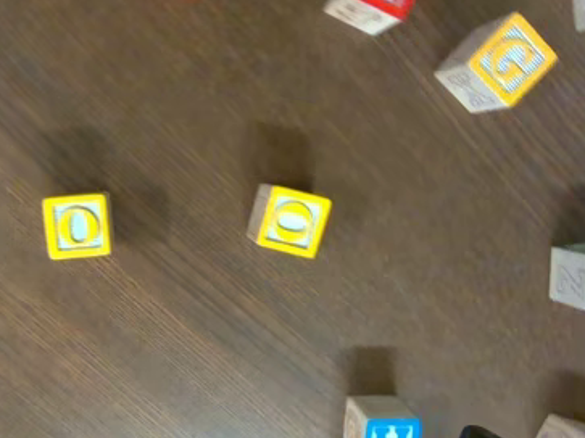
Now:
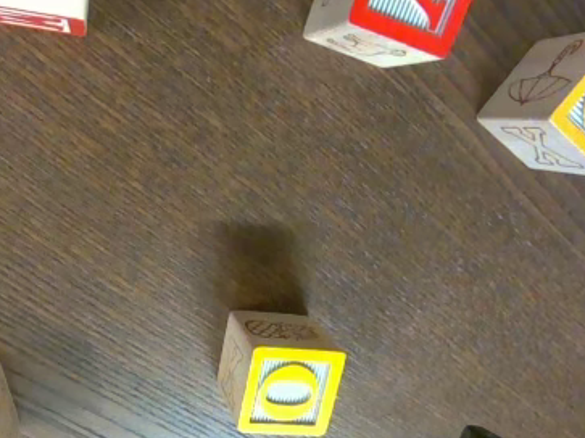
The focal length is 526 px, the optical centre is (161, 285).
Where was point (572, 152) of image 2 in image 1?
[486, 89]
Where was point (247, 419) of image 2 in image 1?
[263, 237]
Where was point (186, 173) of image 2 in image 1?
[243, 87]
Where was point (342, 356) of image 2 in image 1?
[328, 203]
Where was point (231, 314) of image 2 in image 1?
[260, 185]
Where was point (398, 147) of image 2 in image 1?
[381, 88]
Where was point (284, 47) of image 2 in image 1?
[312, 17]
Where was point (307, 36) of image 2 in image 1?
[325, 9]
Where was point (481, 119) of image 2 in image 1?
[436, 74]
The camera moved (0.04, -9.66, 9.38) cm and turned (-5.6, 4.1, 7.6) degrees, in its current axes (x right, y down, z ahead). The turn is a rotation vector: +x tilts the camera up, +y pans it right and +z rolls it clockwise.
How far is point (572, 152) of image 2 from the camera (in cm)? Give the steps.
In image 1: (486, 89)
Lens distortion: too large to triangulate
Depth by eye: about 15.3 cm
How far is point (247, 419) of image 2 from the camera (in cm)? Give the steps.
In image 1: (263, 237)
Lens distortion: small
Without the rotation = (263, 237) rotated by (5.6, -4.1, -7.6) degrees = (215, 175)
Shift in y = 175 - 419 = -244 px
Pixels from centre = 175 - 285 = -110 px
Depth = (focal length * move down - pixels from centre * move ahead) / shift = (526 * (-9.66) - (-110) * 9.38) / (-244) = (-5081.16 - (-1031.8)) / (-244) = -4049.36 / (-244) = 16.6 cm
